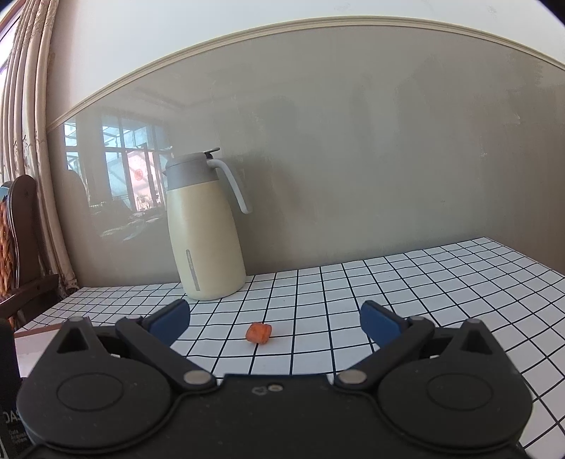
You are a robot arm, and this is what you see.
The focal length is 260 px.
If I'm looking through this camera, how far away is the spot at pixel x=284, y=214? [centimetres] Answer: 56.2 centimetres.
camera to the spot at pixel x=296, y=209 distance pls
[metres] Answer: Looks like 0.557 metres.
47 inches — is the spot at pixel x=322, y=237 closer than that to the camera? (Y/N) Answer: Y
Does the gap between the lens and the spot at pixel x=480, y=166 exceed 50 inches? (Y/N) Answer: N
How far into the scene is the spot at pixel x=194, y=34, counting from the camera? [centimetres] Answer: It's 48.9 centimetres away.
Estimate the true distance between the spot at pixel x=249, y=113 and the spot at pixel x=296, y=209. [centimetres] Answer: About 23.4 centimetres.
